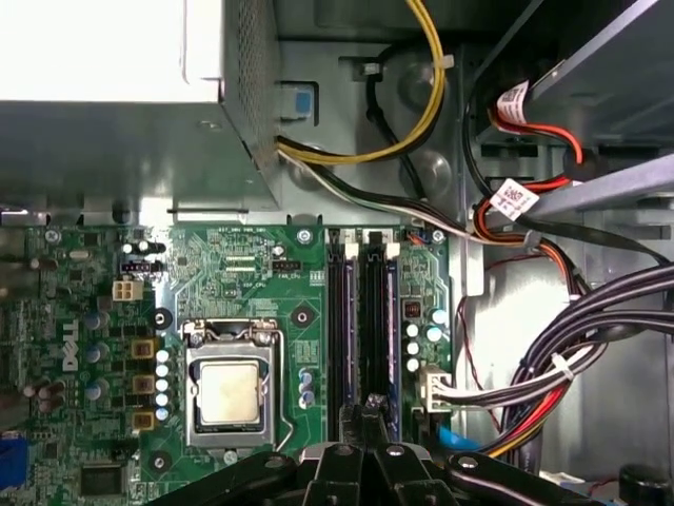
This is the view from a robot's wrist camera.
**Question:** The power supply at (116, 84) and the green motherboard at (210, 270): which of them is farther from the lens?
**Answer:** green motherboard

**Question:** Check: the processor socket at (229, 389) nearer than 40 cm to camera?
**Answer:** yes

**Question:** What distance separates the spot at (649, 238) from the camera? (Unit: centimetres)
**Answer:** 19.3

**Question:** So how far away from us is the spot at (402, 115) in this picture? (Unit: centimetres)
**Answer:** 24.3

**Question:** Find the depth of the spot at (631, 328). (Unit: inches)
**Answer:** 6.5

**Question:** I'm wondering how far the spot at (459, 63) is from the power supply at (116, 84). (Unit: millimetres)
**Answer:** 211

